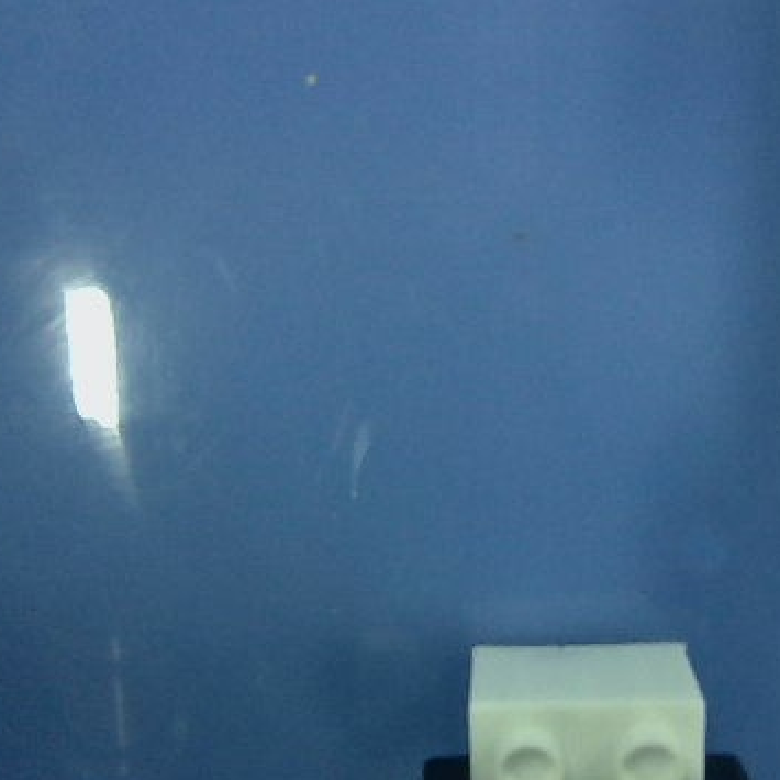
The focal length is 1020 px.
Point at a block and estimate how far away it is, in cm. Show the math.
Pixel: (585, 730)
Edge pixels: (471, 776), (702, 776)
Span in the image = 702 − 471 = 231 px
True span ≈ 3.2 cm
Depth = focal length × true span ÷ span in the image = 1020 × 3.2 ÷ 231 = 14.1 cm
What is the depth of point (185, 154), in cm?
14.0
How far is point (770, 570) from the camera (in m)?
0.156
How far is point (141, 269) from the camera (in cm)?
14.3
